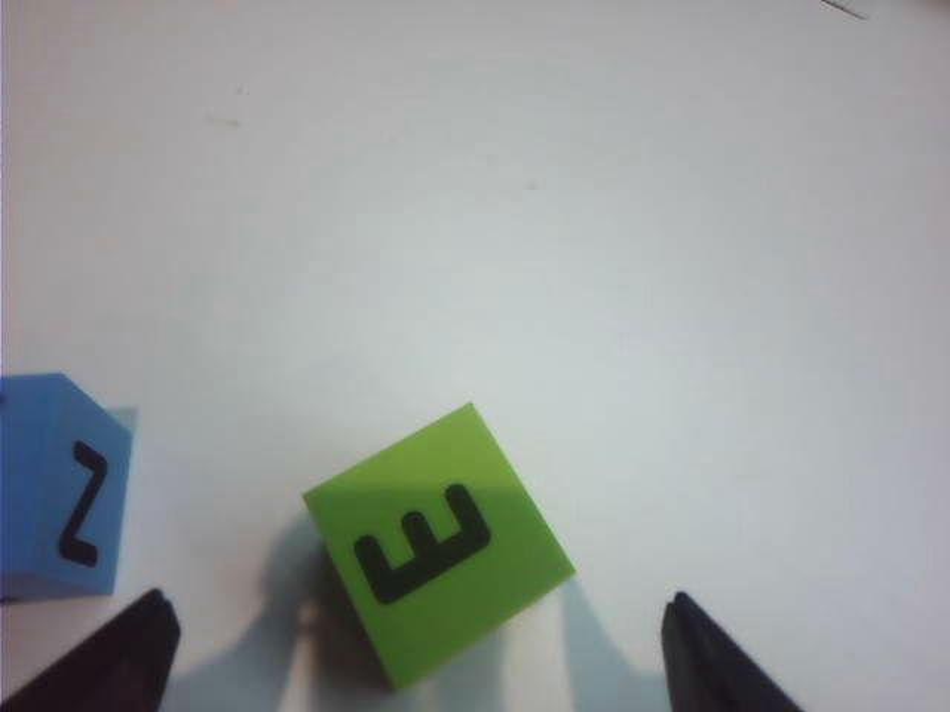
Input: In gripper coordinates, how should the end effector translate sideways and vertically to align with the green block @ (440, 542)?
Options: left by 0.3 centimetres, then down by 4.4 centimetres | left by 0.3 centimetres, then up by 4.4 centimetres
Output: left by 0.3 centimetres, then down by 4.4 centimetres
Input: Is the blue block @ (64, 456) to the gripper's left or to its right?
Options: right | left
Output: left
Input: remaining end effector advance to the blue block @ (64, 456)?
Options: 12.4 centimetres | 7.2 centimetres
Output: 7.2 centimetres
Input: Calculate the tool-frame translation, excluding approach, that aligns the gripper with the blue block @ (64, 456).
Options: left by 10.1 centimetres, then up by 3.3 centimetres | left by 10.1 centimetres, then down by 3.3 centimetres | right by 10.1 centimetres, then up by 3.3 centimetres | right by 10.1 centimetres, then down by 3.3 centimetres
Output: left by 10.1 centimetres, then down by 3.3 centimetres
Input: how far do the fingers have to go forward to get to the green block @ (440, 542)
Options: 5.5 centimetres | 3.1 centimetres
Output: 5.5 centimetres
